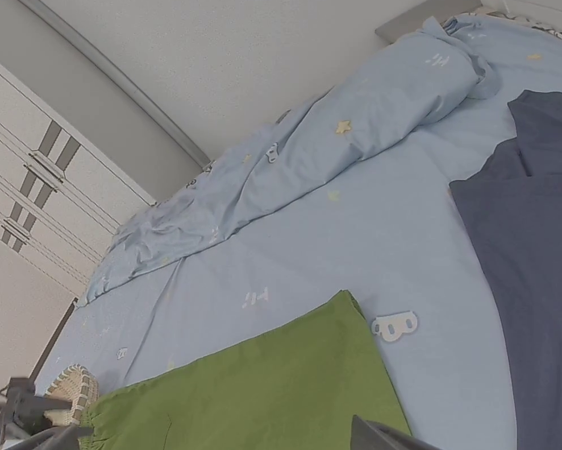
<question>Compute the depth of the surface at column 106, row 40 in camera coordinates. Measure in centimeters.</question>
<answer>132.0 cm</answer>
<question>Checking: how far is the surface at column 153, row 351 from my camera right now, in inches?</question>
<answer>20.4 in</answer>
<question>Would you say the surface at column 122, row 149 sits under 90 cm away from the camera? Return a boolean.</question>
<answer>false</answer>
